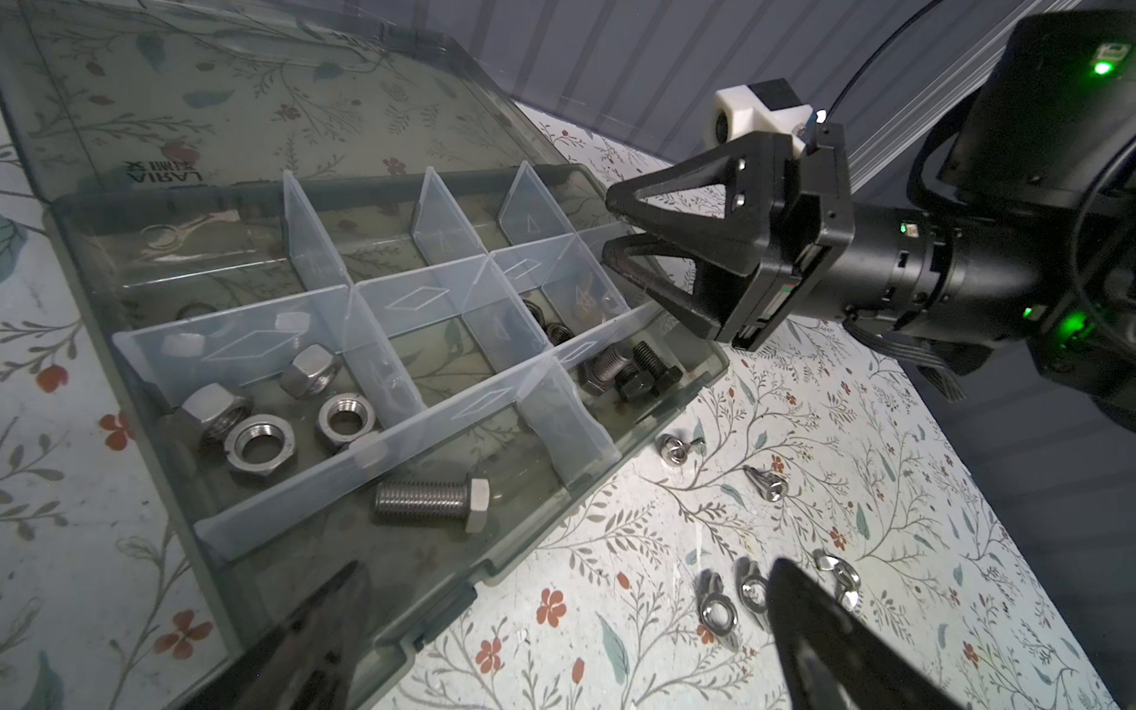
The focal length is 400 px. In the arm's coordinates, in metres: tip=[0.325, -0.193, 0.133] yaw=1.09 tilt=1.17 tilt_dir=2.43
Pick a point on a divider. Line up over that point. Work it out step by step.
Divider: at (247, 343)
Where the gripper would land: (446, 622)
Offset right in the image ≈ -0.104 m
Offset up in the image ≈ 0.083 m
Image right, in the arm's axes = (cos(yaw), sin(yaw)) = (cos(1.09), sin(1.09)) = (0.462, 0.887)
Image up, in the arm's axes = (-sin(yaw), cos(yaw)) = (-0.887, 0.462)
Move = offset right × image right + offset up × image up = -0.104 × (0.462, 0.887) + 0.083 × (-0.887, 0.462) = (-0.122, -0.054) m
New position = tip + move = (0.325, -0.193) + (-0.122, -0.054) = (0.203, -0.247) m
Length of the move = √((-0.122)² + (-0.054)²) = 0.133 m
Lined up already (within 0.02 m)? 0.133 ≥ 0.02, so no
